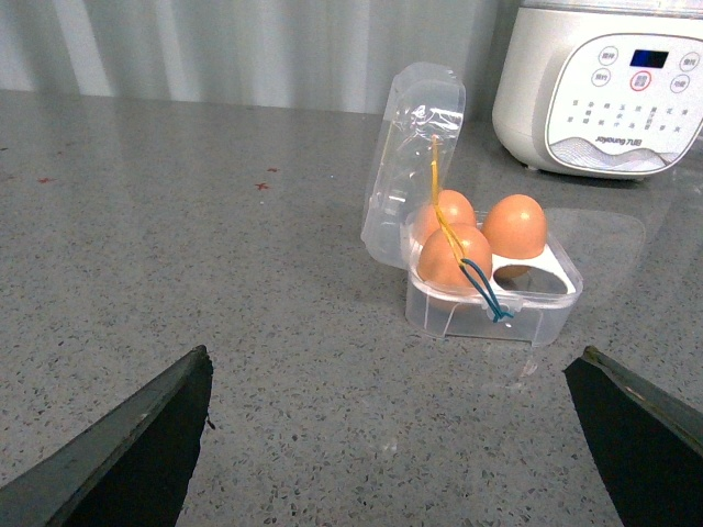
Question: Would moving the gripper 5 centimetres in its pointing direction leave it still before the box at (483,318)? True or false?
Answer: true

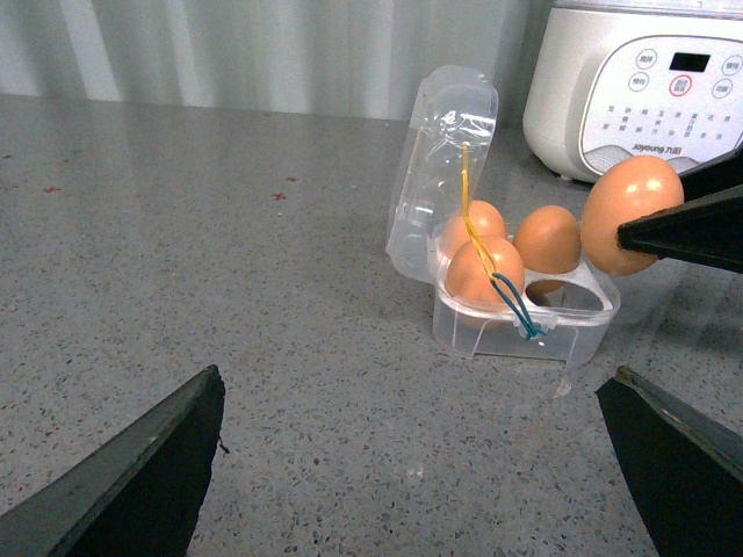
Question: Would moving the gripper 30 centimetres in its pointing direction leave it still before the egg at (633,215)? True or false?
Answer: false

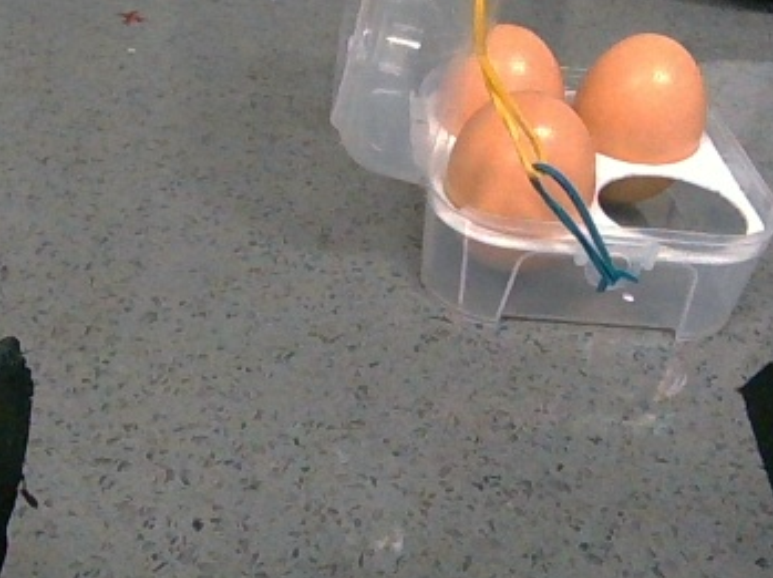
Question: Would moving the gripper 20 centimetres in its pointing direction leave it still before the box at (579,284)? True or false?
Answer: false

